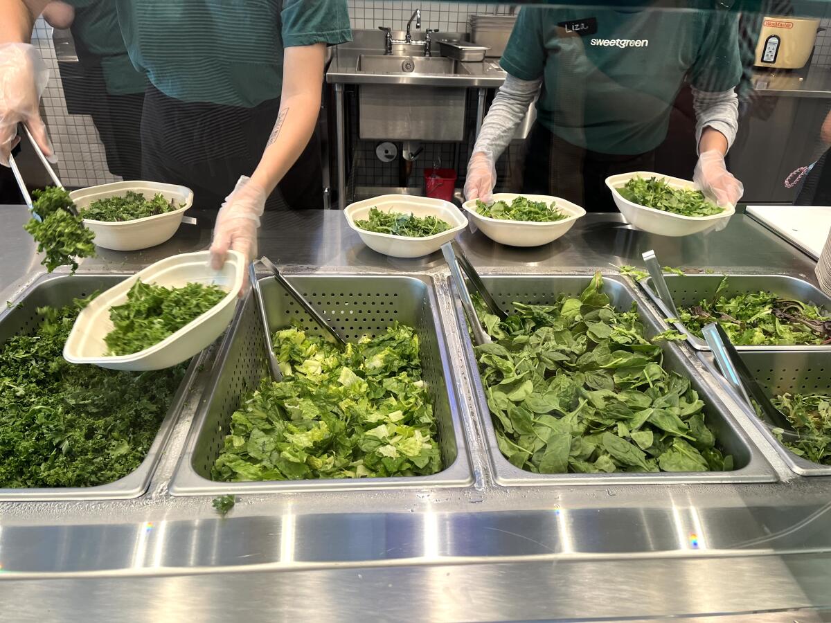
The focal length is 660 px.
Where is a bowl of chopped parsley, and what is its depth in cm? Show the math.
Location: (158, 315)
Edge pixels: (65, 358), (244, 273)
Span in pixels = sqrt((244 - 65)^2 + (358 - 273)^2) = 198 px
Physical span: about 23.1 cm
Depth = focal length * physical span / span in pixels = 660 * 23.1 / 198 = 77.0 cm
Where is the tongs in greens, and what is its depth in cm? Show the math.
Location: (744, 379)
Edge pixels: (705, 327), (790, 440)
Span in pixels = sqrt((790 - 705)^2 + (440 - 327)^2) = 141 px
Physical span: about 17.0 cm
Depth = focal length * physical span / span in pixels = 660 * 17.0 / 141 = 79.6 cm
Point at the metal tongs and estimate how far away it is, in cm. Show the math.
Location: (300, 302)
Edge pixels: (260, 257), (340, 349)
Span in pixels = sqrt((340 - 260)^2 + (349 - 257)^2) = 122 px
Physical span: about 18.5 cm
Depth = focal length * physical span / span in pixels = 660 * 18.5 / 122 = 100.1 cm
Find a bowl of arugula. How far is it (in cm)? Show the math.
Location: (665, 204)
Edge pixels: (606, 184), (727, 221)
Span in pixels = sqrt((727 - 606)^2 + (221 - 184)^2) = 127 px
Physical span: about 21.8 cm
Depth = focal length * physical span / span in pixels = 660 * 21.8 / 127 = 113.3 cm
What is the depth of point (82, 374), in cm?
82.6
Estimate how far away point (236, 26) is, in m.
1.083
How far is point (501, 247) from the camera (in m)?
1.159
